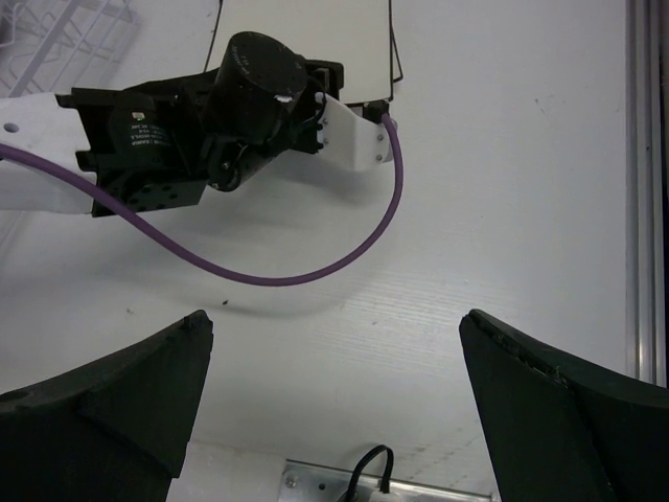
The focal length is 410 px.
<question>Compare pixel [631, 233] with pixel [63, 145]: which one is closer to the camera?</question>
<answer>Pixel [63, 145]</answer>
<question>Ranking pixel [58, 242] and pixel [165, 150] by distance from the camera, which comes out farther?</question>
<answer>Pixel [58, 242]</answer>
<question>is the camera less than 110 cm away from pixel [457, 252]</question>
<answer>Yep</answer>
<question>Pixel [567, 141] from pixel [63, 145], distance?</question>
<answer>About 50.5 cm</answer>
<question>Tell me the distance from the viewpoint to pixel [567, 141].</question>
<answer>About 48.6 cm</answer>
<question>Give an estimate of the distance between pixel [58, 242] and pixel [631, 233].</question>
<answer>About 65.2 cm</answer>
